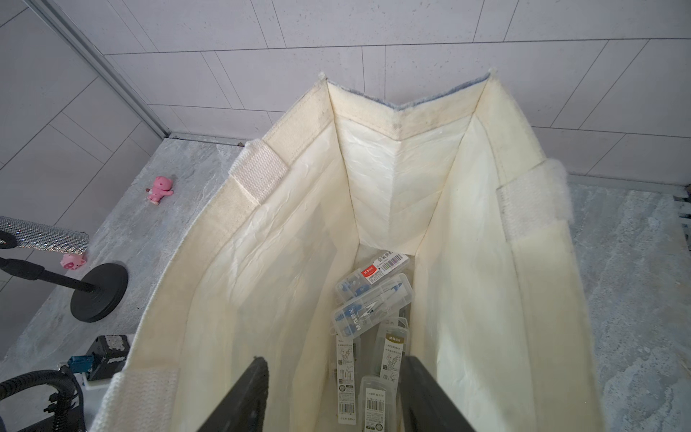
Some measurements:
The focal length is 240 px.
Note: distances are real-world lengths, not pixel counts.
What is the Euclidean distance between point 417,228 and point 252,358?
25.5 centimeters
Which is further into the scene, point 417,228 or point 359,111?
Point 417,228
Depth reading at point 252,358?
24.0 centimeters
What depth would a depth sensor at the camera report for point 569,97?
34.7 centimeters
